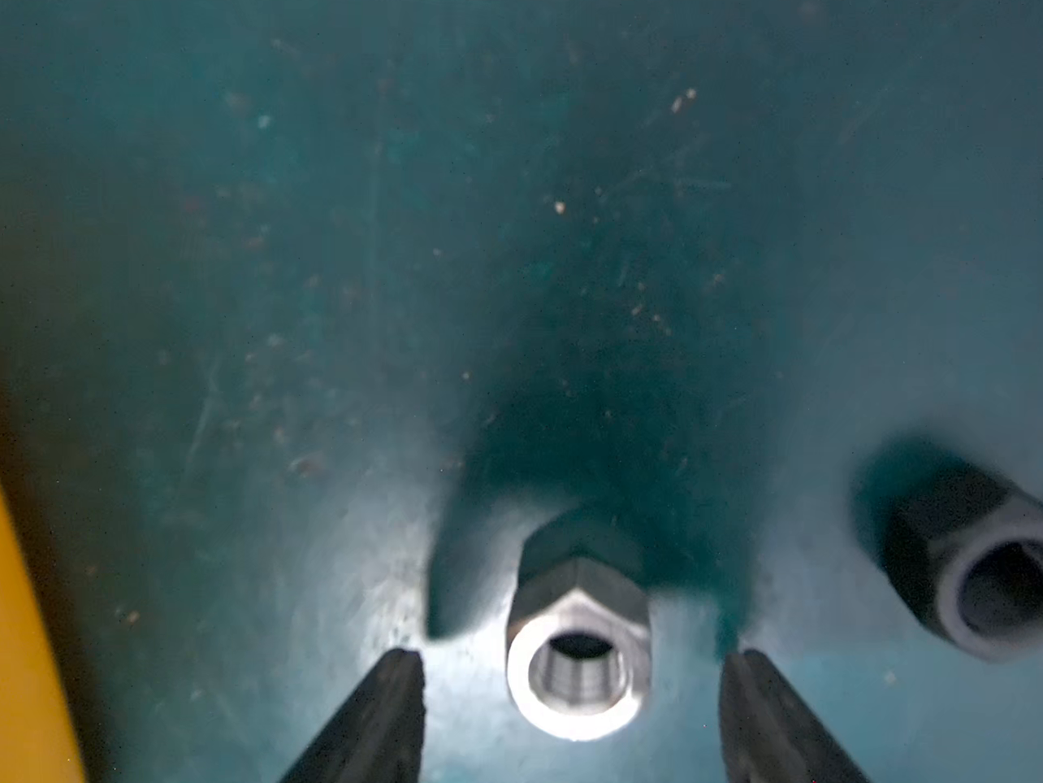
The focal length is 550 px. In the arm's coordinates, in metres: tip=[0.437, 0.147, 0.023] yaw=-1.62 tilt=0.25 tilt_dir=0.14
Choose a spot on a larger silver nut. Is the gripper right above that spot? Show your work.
Larger silver nut: pixel (578, 626)
Going straight down, the gripper lands at: (555, 688)
Error right in the picture ~ 0.004 m
Error up in the picture ~ 0.015 m
Picture right, in the arm's axes = (cos(yaw), sin(yaw)) = (cos(-1.62), sin(-1.62)) = (-0.049, -0.999)
Picture up, in the arm's axes = (-sin(yaw), cos(yaw)) = (0.999, -0.049)
Move = error right * picture right + error up * picture up = 0.004 * (-0.049, -0.999) + 0.015 * (0.999, -0.049) = (0.015, -0.005) m
Target = tip + move = (0.437, 0.147) + (0.015, -0.005) = (0.452, 0.142) m
Length of the move = sqrt(0.015**2 + (-0.005)**2) = 0.016 m
Lined up (within 0.02 m)? 0.016 < 0.02, so yes
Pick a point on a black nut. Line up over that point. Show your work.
Black nut: pixel (990, 565)
Going straight down, the gripper lands at: (555, 688)
Error right in the picture ~ 0.073 m
Error up in the picture ~ 0.022 m
Picture right, in the arm's axes = (cos(yaw), sin(yaw)) = (cos(-1.62), sin(-1.62)) = (-0.049, -0.999)
Picture up, in the arm's axes = (-sin(yaw), cos(yaw)) = (0.999, -0.049)
Move = error right * picture right + error up * picture up = 0.073 * (-0.049, -0.999) + 0.022 * (0.999, -0.049) = (0.018, -0.074) m
Target = tip + move = (0.437, 0.147) + (0.018, -0.074) = (0.455, 0.073) m
Length of the move = sqrt(0.018**2 + (-0.074)**2) = 0.076 m
Lined up already (within 0.02 m)? 0.076 >= 0.02, so no
